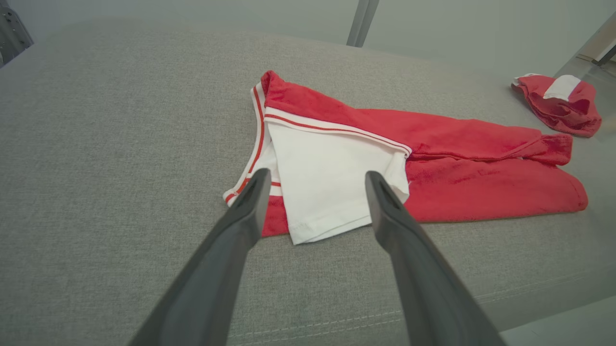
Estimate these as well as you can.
Distance from camera to point (x=253, y=133): does it exceed 30 centimetres?
Answer: nope
Compute the depth difference, point (x=471, y=40) minus point (x=105, y=202). Use cm. No need to be exact. Don't use digits.
Answer: sixty centimetres
how far away is point (x=219, y=102) from the camera in this shot
Use cm. No need to be exact. Don't use digits.
Answer: twenty-seven centimetres
How far is point (x=380, y=107) from me, looking through this camera (cm)? No need to be exact. Don't use digits.
Answer: thirty-two centimetres
